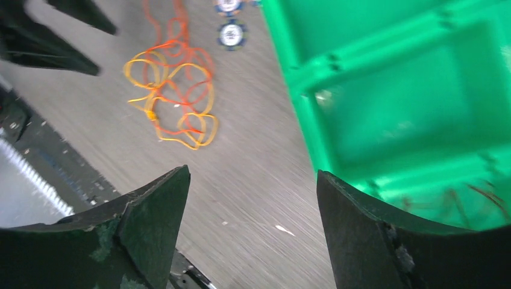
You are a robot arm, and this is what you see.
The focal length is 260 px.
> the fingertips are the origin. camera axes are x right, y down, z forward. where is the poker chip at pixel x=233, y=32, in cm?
(-2.8, -16.4, 19.0)
